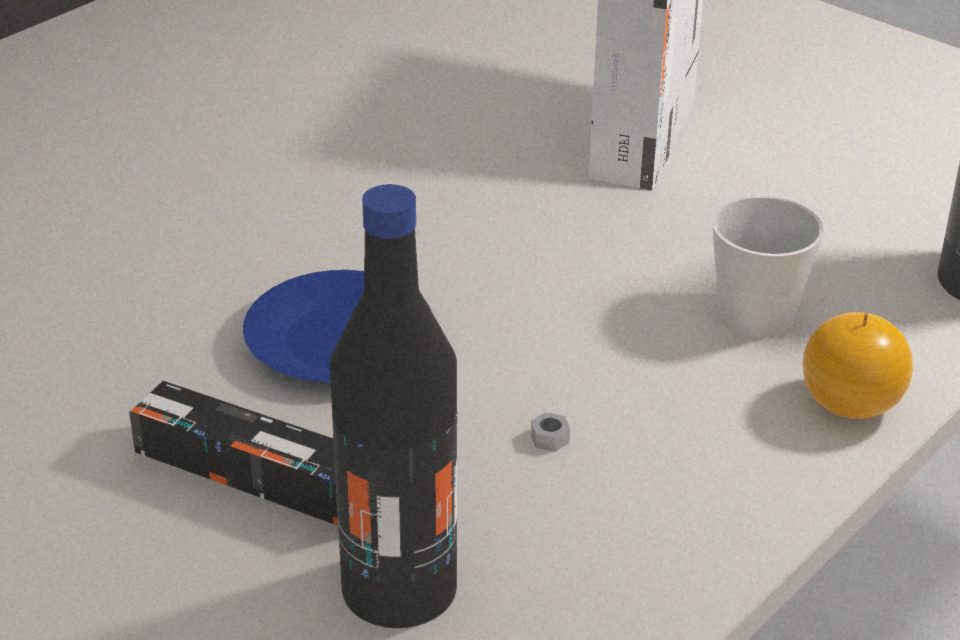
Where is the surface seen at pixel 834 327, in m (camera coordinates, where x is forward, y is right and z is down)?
(1.253, 0.259, 0.005)

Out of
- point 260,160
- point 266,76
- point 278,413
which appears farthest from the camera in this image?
point 266,76

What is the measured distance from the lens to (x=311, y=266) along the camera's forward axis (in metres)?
1.43

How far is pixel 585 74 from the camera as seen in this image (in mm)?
1711

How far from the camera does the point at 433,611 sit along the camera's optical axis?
110.4 centimetres

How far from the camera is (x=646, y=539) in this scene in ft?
3.84

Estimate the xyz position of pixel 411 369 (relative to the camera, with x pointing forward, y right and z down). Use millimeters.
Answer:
(990, -39, 29)

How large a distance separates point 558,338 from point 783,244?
0.646ft

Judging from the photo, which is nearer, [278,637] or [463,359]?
[278,637]

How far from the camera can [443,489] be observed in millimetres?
1051

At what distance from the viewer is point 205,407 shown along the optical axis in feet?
4.00

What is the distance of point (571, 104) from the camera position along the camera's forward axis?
1.66 metres

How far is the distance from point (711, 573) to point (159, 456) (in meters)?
0.40

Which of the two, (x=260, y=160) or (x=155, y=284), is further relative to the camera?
(x=260, y=160)

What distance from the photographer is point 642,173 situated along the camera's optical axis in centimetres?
152.7

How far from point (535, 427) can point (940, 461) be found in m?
1.18

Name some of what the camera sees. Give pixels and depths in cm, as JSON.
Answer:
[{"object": "box", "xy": [238, 448], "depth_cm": 118.4}, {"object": "nut", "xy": [550, 431], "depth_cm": 126.2}]

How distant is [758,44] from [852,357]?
618mm
